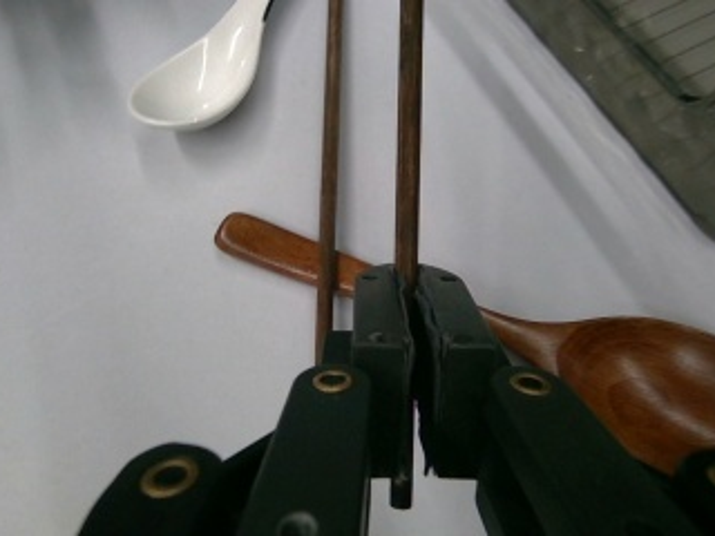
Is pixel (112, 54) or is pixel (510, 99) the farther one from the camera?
It would be pixel (112, 54).
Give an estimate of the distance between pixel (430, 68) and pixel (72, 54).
Roughly 6.6 in.
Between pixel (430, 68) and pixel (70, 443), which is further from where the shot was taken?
Pixel (430, 68) is more distant.
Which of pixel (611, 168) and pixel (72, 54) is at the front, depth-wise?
It's pixel (611, 168).
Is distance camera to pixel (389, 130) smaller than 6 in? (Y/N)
N
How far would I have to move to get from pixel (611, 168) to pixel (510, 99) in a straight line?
I'd say 1.8 in.
